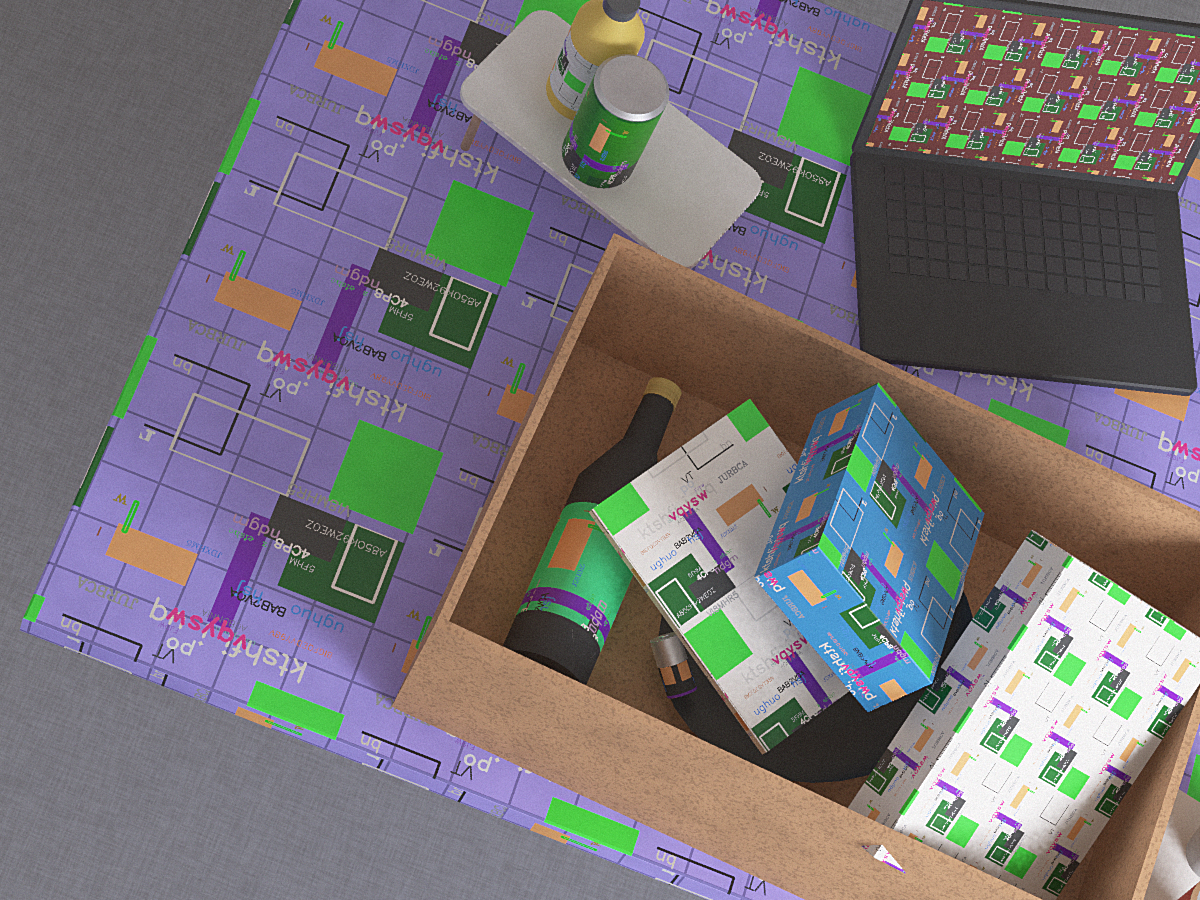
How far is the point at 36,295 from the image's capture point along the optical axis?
3945mm

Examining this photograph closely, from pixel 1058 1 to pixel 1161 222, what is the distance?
128.7cm

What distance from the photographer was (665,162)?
3.07 m

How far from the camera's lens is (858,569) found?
2745mm

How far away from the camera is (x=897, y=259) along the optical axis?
3170 millimetres

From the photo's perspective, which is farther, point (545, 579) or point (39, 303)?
point (39, 303)

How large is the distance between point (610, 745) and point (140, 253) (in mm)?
1410

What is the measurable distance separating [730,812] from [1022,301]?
63.8 centimetres

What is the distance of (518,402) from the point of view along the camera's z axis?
118.99 inches

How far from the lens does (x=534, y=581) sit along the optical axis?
2891 mm

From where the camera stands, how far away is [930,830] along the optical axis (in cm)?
277.2

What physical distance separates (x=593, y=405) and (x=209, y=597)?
1.279ft

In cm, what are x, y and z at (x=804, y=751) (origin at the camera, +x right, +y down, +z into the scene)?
(16.9, 24.9, 289.2)

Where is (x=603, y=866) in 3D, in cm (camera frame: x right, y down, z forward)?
(0.4, 45.4, 381.4)

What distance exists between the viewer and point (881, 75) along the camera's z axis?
3150mm

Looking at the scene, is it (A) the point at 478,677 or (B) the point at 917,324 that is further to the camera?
(B) the point at 917,324

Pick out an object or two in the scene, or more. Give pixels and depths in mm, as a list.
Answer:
- laptop [1029, 195]: 3238 mm
- can [615, 121]: 2946 mm

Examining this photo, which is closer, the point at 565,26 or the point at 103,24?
the point at 565,26
